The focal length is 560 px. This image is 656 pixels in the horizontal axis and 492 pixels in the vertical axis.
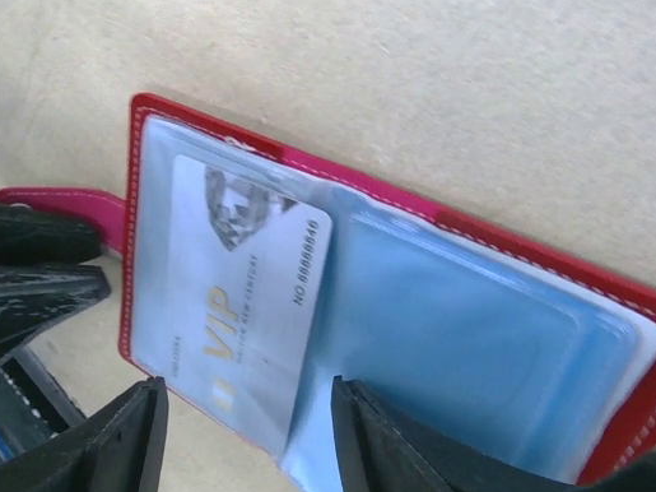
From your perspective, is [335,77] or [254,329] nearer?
[335,77]

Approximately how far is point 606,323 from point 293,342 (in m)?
0.077

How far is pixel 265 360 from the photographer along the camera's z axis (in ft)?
0.536

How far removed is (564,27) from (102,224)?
152 mm

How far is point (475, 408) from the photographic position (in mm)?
131

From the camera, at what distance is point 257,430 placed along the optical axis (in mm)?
175

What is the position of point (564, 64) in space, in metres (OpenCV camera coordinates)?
(0.044, -0.034, 0.112)

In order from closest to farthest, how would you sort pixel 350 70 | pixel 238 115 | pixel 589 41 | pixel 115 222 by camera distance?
pixel 589 41 < pixel 350 70 < pixel 238 115 < pixel 115 222

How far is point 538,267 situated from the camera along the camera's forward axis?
12.2cm

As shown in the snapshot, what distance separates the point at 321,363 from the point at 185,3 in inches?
4.22

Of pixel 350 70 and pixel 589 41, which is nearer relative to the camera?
pixel 589 41

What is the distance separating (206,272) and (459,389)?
79mm

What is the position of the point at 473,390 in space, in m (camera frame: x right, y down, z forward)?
(0.033, 0.033, 0.130)

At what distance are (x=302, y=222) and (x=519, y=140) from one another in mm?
53

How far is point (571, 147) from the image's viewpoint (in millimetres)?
116

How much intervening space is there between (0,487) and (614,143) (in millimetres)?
117

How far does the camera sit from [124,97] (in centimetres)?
17.6

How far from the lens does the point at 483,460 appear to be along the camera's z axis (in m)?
0.086

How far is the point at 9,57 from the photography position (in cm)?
20.2

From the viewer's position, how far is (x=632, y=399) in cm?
11.7

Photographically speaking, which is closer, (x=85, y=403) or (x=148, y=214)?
(x=148, y=214)

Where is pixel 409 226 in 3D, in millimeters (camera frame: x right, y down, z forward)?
(18, -4, 131)

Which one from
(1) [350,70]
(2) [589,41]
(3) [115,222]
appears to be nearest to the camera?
(2) [589,41]
